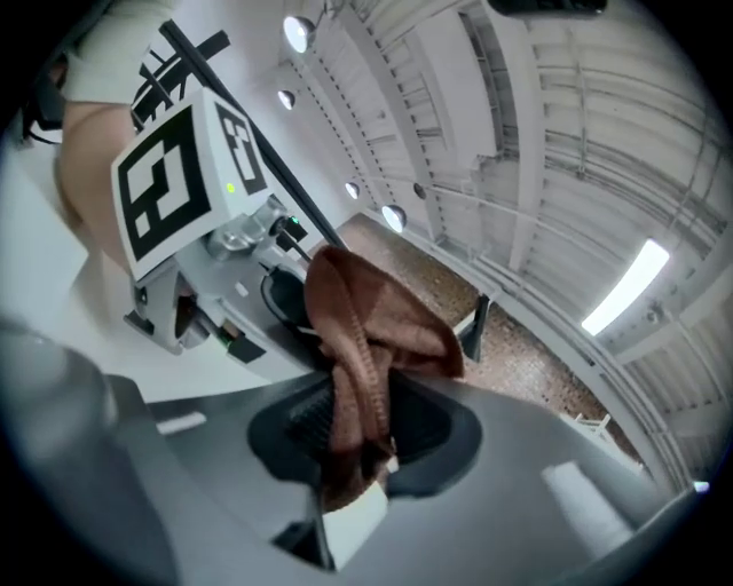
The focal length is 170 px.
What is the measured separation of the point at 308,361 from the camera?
0.319ft

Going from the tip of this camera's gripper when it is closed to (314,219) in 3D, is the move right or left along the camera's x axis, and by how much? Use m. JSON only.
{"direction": "left", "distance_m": 0.291}

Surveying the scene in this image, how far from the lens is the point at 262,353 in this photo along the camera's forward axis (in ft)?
0.279

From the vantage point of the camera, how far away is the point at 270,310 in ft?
0.317

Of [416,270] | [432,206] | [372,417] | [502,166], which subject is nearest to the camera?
[372,417]

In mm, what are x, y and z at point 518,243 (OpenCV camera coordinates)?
(1846, -525, 1708)

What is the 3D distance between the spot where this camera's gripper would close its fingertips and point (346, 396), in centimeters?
2.4

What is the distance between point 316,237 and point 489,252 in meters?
5.556

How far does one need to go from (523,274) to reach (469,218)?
4.052ft

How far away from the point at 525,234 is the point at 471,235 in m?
0.972

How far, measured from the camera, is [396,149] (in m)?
2.893

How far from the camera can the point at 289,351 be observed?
9.0 cm

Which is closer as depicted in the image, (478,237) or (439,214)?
(478,237)

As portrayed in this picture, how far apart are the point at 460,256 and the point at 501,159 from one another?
2016 millimetres

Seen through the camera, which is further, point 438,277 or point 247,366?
point 438,277

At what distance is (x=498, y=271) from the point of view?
2267 millimetres

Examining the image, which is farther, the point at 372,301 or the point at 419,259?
the point at 419,259

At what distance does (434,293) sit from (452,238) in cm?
139.3

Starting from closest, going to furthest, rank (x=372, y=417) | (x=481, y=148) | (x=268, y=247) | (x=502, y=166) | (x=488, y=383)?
1. (x=372, y=417)
2. (x=268, y=247)
3. (x=481, y=148)
4. (x=502, y=166)
5. (x=488, y=383)

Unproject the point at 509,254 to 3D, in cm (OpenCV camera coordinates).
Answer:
(219.2, -48.5, 224.2)

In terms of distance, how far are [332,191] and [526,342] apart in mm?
6318

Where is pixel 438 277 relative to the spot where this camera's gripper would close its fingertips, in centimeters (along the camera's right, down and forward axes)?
(133.6, -20.9, 306.8)

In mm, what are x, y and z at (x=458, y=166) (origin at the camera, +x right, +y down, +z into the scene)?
(1305, -1732, 2046)

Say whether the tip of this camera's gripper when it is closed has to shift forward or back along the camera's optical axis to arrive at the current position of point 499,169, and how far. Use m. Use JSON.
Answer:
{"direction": "forward", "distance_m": 1.397}

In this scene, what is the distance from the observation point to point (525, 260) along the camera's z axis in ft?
6.347

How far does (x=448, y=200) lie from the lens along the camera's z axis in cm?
277.4

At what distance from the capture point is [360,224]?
576.0cm
